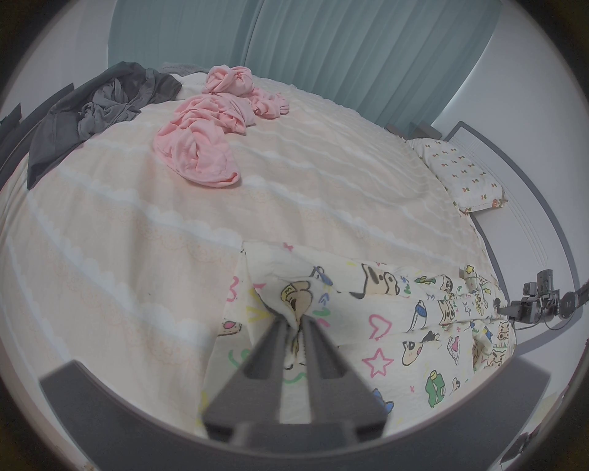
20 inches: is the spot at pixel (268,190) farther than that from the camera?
no
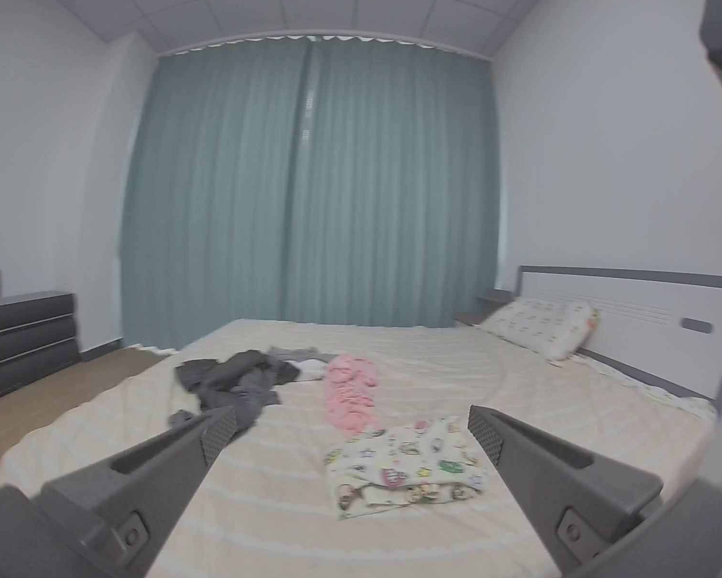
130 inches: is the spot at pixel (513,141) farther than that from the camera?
no
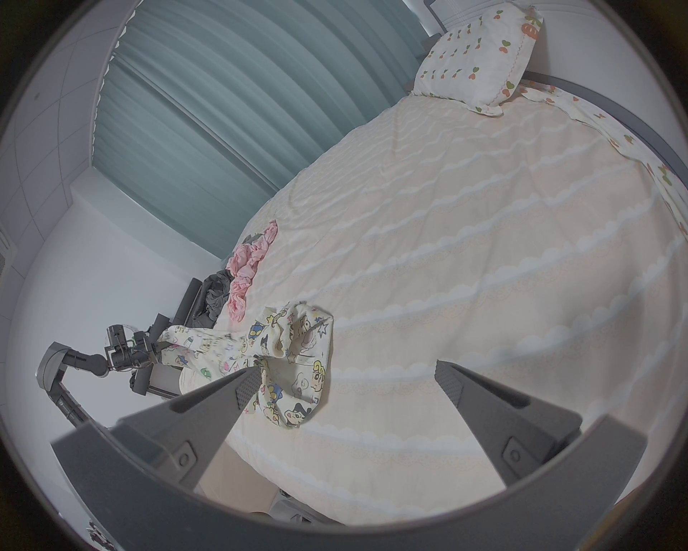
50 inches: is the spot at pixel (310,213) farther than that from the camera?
no
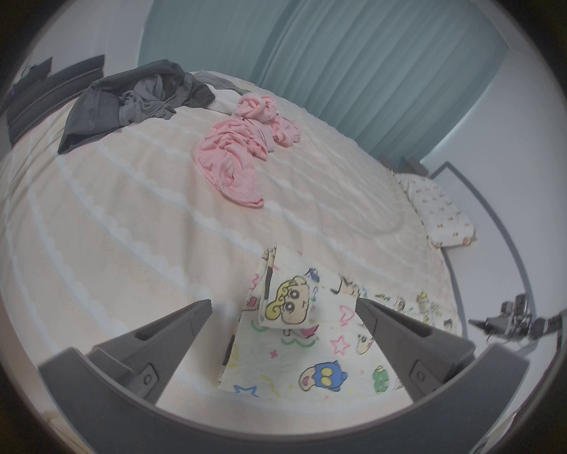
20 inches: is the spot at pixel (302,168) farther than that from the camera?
no
